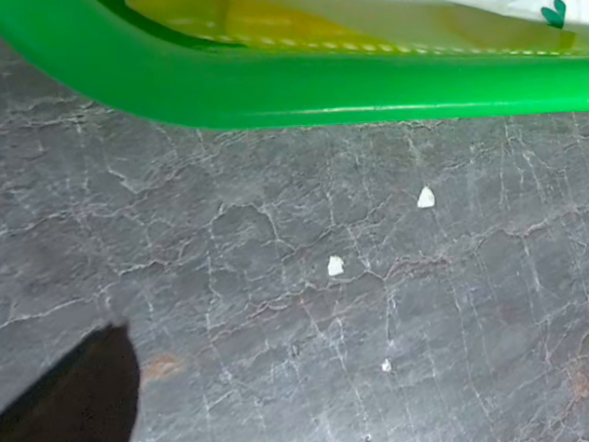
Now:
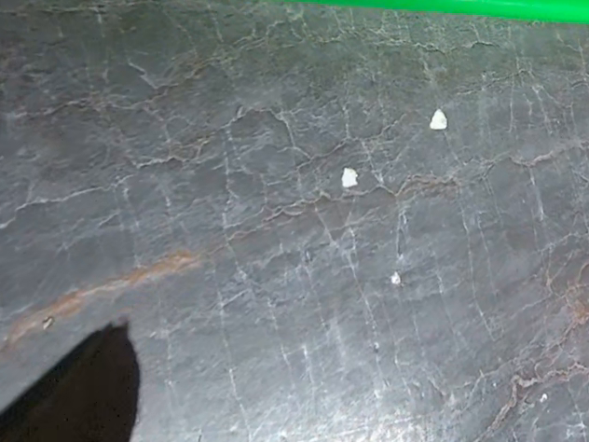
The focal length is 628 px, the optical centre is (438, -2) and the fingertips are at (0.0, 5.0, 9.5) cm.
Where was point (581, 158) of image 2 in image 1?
[577, 223]
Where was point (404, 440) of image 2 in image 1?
out of view
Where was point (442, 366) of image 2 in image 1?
out of view
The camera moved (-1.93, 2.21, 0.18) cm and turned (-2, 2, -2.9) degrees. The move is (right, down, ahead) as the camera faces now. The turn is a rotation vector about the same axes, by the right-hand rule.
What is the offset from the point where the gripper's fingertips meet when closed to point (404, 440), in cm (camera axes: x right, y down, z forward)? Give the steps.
In image 1: out of view, so can't triangulate
Estimated depth: about 24.8 cm
Right of the camera: about -1.3 cm
Down from the camera: about 16.3 cm
Offset = (right, down, depth) - fingertips = (-1.3, 16.3, 24.8) - (0.0, 5.0, 9.5) = (-1.3, 11.3, 15.3) cm
Between the fingers? no
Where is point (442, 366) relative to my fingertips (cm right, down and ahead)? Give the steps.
In image 1: out of view, so can't triangulate
Estimated depth: about 26.2 cm
Right of the camera: about 0.2 cm
Down from the camera: about 14.4 cm
Offset = (right, down, depth) - fingertips = (0.2, 14.4, 26.2) - (0.0, 5.0, 9.5) = (0.2, 9.4, 16.7) cm
Between the fingers? no
